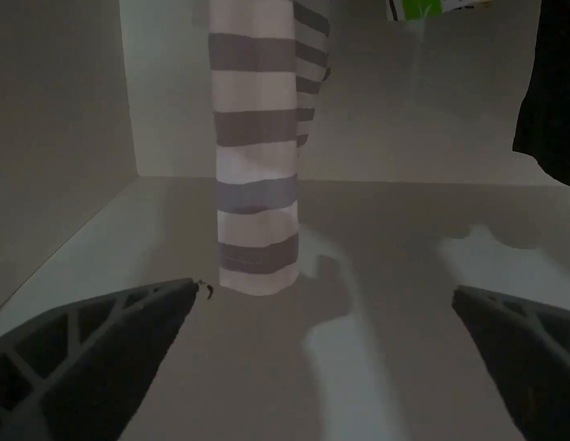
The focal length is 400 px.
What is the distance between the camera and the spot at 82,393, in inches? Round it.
roughly 3 in
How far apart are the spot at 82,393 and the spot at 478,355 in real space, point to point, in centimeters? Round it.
roughly 34 cm
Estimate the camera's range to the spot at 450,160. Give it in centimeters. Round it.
roughly 67 cm
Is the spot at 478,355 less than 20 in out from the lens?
yes
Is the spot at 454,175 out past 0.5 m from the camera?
yes
